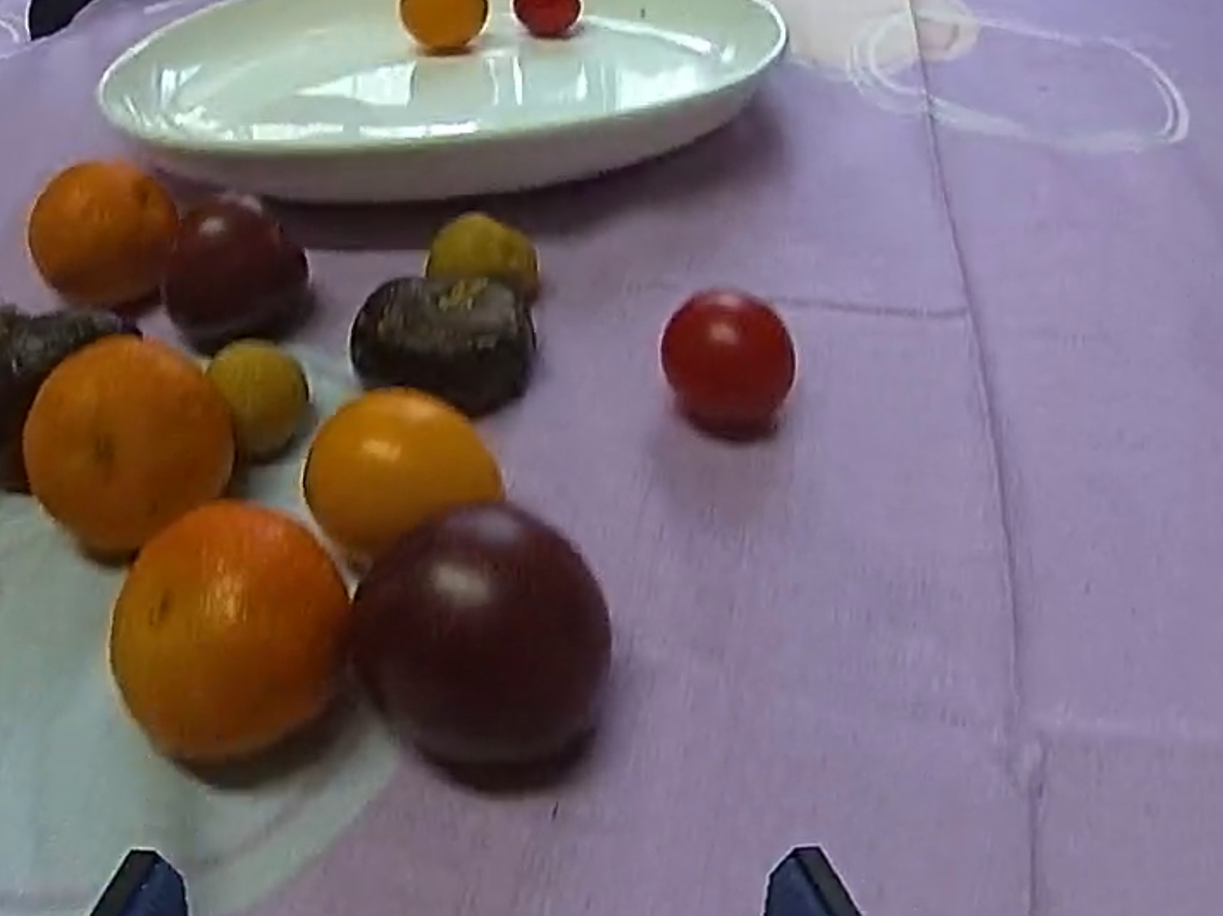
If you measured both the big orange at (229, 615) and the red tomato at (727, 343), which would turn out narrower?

the red tomato

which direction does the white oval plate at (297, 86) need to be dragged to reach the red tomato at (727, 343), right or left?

right

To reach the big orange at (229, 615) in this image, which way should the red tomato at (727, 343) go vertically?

down

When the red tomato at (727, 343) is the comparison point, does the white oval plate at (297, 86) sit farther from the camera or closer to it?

farther

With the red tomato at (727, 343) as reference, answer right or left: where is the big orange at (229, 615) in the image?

left

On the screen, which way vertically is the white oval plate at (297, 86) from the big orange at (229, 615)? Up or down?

up

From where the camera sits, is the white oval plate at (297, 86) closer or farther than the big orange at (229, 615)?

farther

